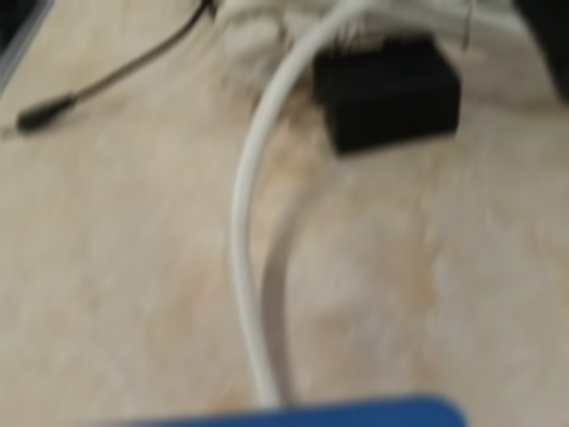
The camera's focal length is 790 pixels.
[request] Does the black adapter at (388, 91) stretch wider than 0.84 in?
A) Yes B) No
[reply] A)
